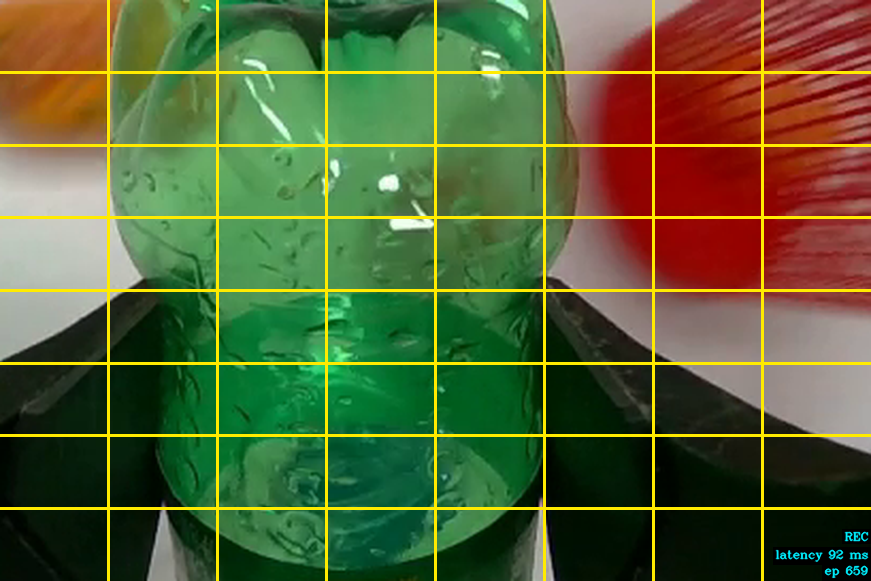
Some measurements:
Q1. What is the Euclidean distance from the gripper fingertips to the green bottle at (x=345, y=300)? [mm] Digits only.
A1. 42

